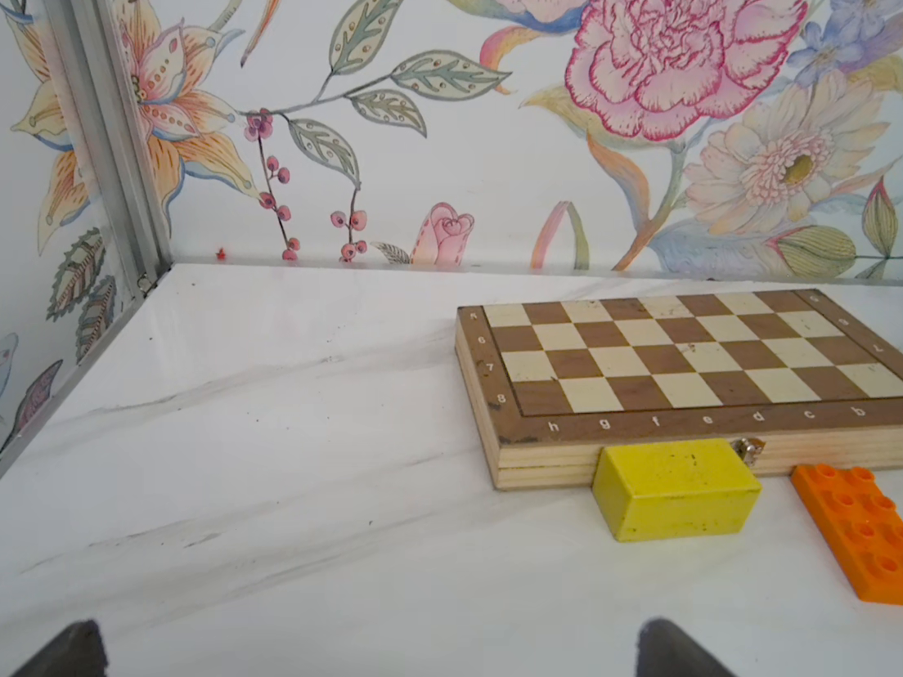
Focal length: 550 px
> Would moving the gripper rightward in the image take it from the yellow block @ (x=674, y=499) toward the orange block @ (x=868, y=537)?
yes
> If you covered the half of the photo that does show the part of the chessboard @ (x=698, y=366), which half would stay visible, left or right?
left
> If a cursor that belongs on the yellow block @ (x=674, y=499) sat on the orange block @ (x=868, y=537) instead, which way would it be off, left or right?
right
